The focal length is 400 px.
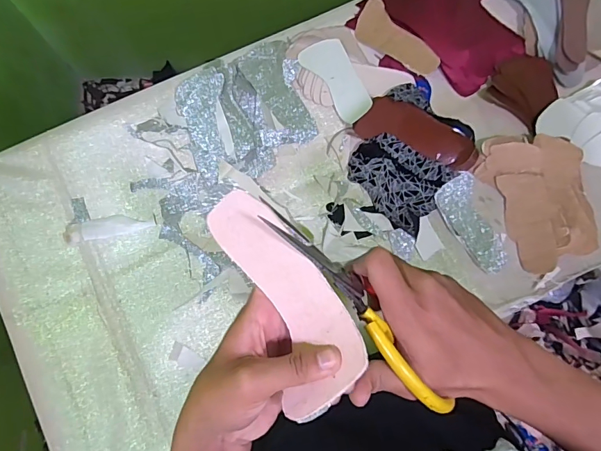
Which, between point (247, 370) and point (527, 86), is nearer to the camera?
point (247, 370)

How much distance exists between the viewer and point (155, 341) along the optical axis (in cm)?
63.4

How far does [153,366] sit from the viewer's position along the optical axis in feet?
2.051

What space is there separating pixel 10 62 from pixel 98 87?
0.419m

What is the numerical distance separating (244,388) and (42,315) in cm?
53.0

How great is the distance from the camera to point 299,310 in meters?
0.287

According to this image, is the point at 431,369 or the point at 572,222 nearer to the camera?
the point at 431,369

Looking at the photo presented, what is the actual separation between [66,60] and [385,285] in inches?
57.14

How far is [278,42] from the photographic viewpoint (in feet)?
2.348

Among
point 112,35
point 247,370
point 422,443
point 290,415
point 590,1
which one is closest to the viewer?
point 247,370

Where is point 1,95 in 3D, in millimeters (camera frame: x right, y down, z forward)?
(-798, -346, 1015)

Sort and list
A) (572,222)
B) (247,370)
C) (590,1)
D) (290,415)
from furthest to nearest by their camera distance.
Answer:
(590,1) > (572,222) > (290,415) > (247,370)

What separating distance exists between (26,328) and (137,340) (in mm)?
176

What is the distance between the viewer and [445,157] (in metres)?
0.684

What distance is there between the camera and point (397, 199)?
68.8 centimetres

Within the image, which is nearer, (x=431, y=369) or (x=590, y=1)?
(x=431, y=369)

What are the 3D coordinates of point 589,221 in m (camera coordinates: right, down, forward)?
(0.451, -0.006, 0.672)

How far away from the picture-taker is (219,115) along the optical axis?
2.195 ft

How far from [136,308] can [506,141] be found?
0.667 m

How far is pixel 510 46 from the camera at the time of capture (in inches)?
29.03

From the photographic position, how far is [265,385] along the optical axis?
250 mm

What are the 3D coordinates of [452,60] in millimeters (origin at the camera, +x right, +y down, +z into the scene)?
(259, -284, 720)

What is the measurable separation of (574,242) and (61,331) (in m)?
0.821
